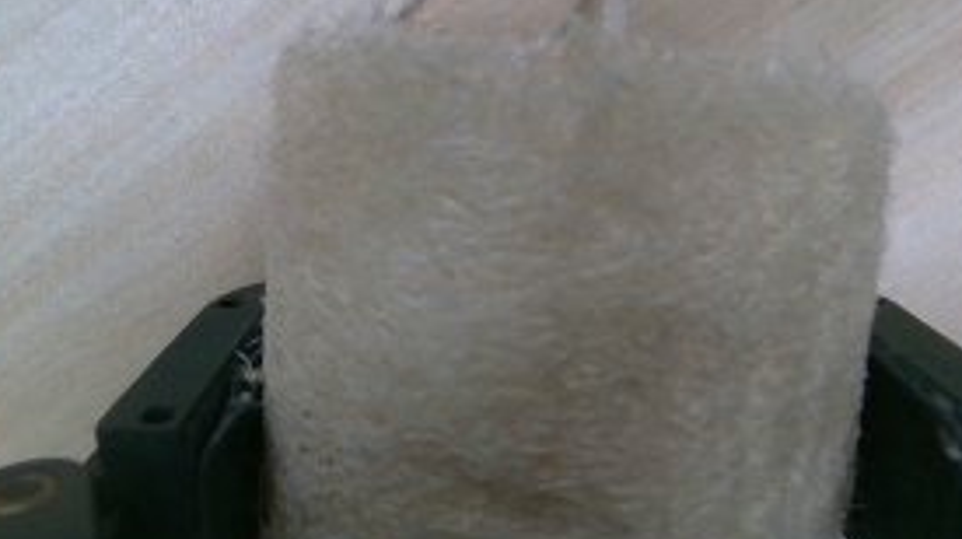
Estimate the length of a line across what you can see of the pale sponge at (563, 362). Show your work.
Actual size ≈ 5.7 cm
Endpoints: (266, 357), (860, 367)
Size in the image = √((860 − 266)² + (367 − 357)²) = 594 px
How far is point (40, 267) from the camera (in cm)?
10.4
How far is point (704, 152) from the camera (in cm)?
6.1
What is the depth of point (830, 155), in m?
0.063
